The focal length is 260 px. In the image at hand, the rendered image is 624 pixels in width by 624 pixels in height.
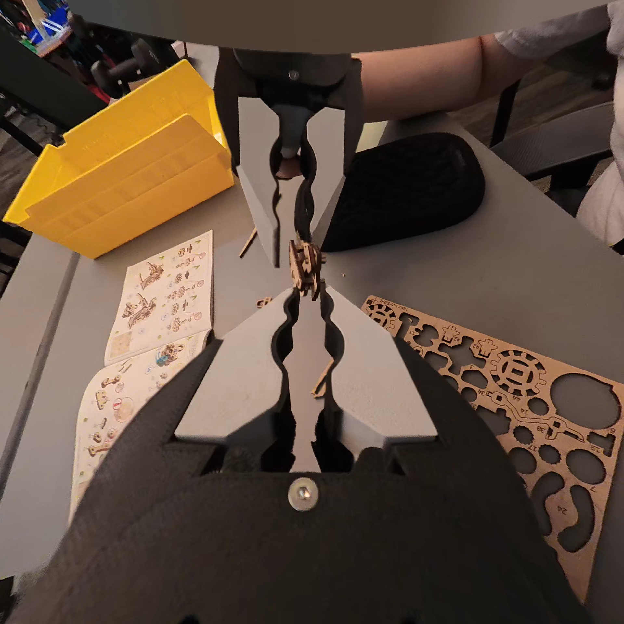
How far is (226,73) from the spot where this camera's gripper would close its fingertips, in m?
0.139

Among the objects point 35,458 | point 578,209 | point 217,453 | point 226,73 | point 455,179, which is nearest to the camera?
point 217,453

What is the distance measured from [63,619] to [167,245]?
1.318 feet

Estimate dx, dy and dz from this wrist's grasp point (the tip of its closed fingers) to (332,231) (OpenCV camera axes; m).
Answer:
(0.021, -0.066, 0.106)

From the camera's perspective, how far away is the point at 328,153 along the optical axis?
169 millimetres

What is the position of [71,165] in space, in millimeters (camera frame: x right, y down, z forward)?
(-426, -259, 463)

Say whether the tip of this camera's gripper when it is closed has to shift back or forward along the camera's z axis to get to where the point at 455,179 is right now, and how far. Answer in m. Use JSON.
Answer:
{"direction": "forward", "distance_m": 0.084}

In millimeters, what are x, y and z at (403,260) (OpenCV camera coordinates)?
(84, -47, 239)

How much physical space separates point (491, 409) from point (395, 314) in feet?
0.295

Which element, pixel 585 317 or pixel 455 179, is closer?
pixel 585 317

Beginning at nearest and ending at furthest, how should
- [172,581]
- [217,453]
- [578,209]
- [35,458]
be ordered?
[172,581] < [217,453] < [35,458] < [578,209]

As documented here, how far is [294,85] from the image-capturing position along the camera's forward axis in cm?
16.2

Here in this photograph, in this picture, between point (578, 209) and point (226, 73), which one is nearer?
point (226, 73)

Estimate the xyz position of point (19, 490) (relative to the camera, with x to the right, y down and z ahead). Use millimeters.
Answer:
(-289, 177, 258)

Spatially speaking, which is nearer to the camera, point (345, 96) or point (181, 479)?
point (181, 479)

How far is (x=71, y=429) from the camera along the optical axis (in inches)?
10.75

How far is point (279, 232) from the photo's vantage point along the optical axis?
0.550 feet

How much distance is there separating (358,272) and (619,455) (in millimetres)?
198

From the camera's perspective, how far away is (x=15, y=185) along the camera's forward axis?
326.2cm

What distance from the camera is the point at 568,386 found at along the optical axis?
6.33 inches

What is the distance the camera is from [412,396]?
7.4cm

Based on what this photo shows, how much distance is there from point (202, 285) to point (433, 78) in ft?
1.126

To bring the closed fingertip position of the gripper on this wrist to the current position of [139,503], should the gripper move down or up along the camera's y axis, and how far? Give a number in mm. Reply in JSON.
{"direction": "down", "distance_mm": 53}

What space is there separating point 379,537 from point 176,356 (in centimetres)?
25.3

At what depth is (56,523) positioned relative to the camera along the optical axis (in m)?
0.229

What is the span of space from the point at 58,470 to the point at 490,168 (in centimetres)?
51.2

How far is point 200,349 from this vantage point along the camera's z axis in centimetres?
24.8
